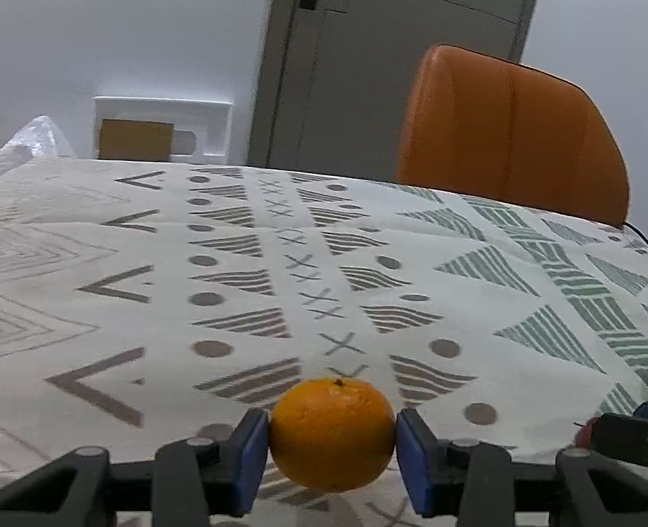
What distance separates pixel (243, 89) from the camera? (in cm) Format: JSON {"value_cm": 153.7}
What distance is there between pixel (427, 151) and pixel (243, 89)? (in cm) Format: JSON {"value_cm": 104.2}
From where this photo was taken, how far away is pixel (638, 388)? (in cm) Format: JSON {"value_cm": 26.2}
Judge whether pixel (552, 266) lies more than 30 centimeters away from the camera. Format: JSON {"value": true}
